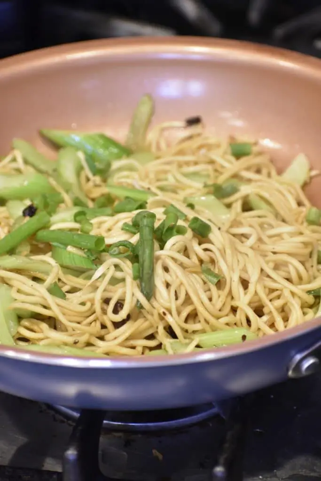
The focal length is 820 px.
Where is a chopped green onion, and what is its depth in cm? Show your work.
Location: (89, 145)
Edge pixels: (40, 131), (127, 156)
Size in the image = √((127 - 40)² + (156 - 131)²) = 91 px
Actual size ≈ 6.0 cm
Distance from the camera = focal length · actual size / size in the image = 820 · 6.0 / 91 = 54.1 cm
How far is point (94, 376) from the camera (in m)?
0.358
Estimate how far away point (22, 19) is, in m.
0.686
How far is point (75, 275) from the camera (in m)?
0.456
